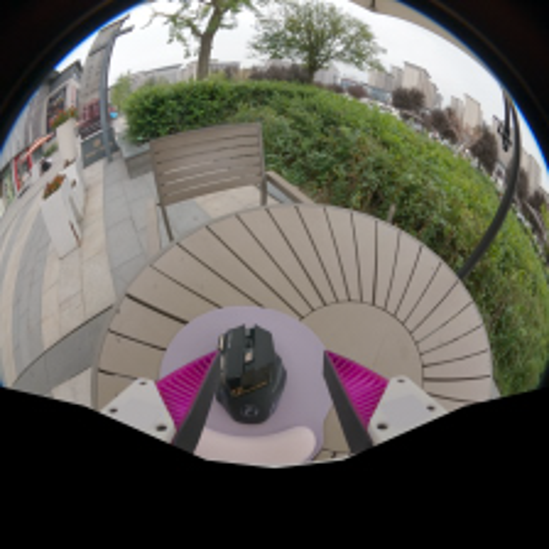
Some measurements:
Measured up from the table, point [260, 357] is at 0.048m.
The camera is 0.286m above the table.
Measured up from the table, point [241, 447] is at 0.021m.
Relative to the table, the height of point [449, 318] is 0.000m.
